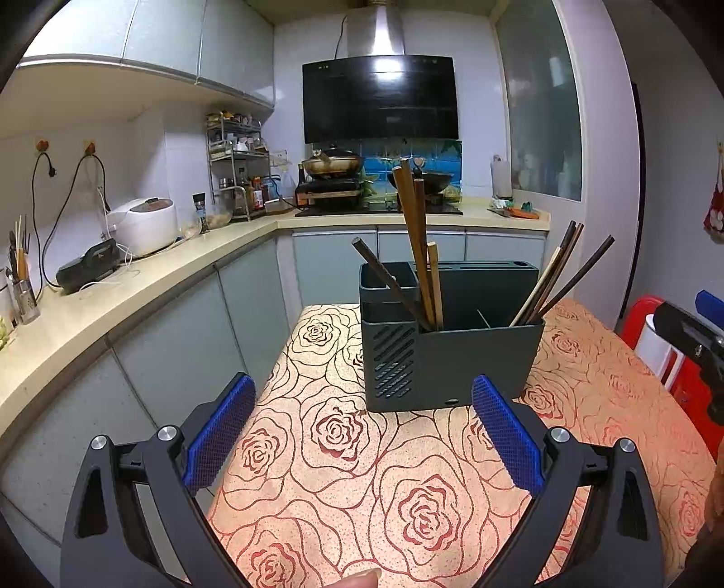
From the viewpoint of this photo, the surface at <387, 333> is 10.6 in away.
From the viewpoint of this photo, the surface at <484, 288> is 11.5 in away.
From the viewpoint of this photo, the surface at <568, 175> is 30.1 in away.
From the viewpoint of this photo, the surface at <405, 475> is 9.3 in away.
From the viewpoint of this photo, the surface at <242, 337> is 35.8 in away.
From the viewpoint of this photo, the surface at <319, 339> is 18.8 in away.
In the real scene, the surface at <219, 367> and the surface at <319, 339> are separated by 19.0 in, point to point.
